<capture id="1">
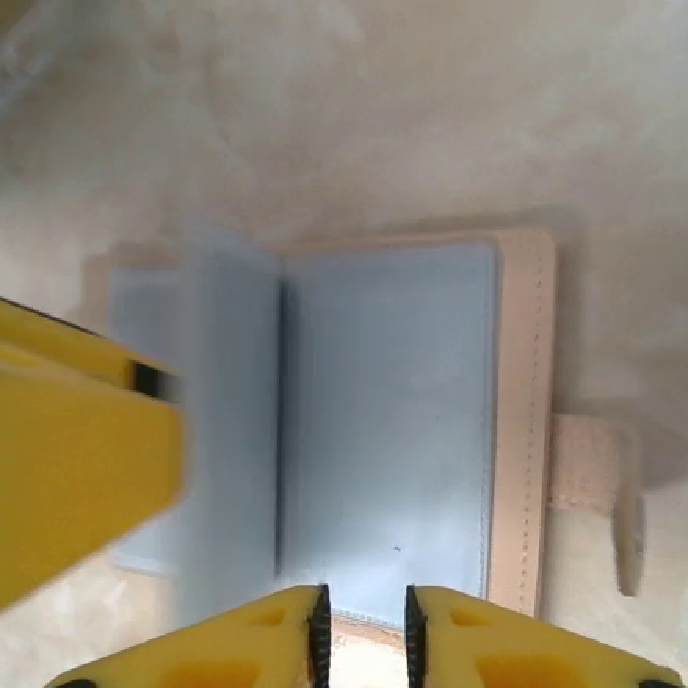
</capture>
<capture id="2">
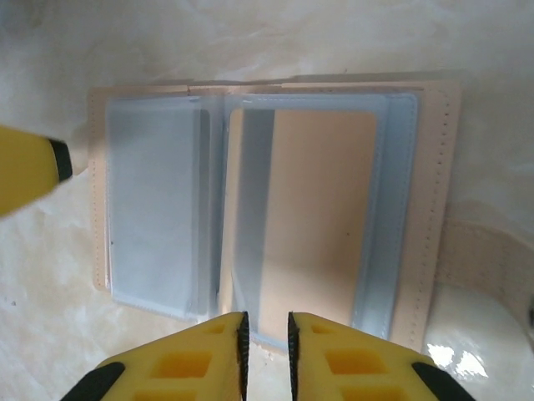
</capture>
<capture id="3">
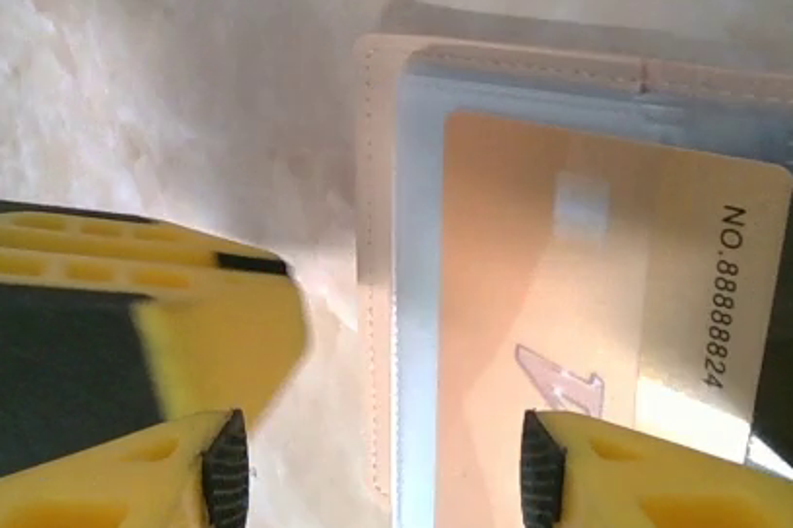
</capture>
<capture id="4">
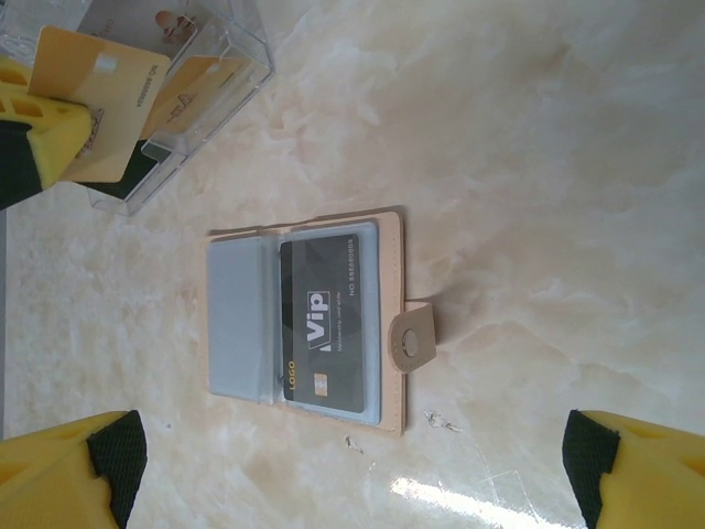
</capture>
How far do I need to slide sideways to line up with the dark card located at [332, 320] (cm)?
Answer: 1.0 centimeters to the left.
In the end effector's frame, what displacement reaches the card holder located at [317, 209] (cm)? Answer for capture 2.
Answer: 1.8 centimeters to the right, 1.9 centimeters up, 3.8 centimeters forward.
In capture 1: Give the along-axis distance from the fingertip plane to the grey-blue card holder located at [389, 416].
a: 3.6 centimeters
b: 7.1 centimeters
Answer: b: 7.1 centimeters
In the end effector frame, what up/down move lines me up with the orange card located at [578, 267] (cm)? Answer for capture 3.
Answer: 0.7 centimeters up.
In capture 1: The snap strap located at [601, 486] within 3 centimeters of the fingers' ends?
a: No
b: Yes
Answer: a: No
